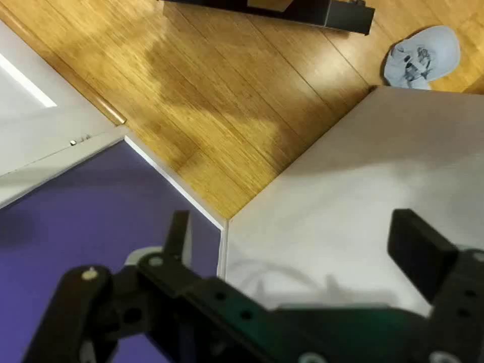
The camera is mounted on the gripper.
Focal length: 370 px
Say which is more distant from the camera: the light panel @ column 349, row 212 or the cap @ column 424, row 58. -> The cap
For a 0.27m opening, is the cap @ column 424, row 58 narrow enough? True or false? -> True
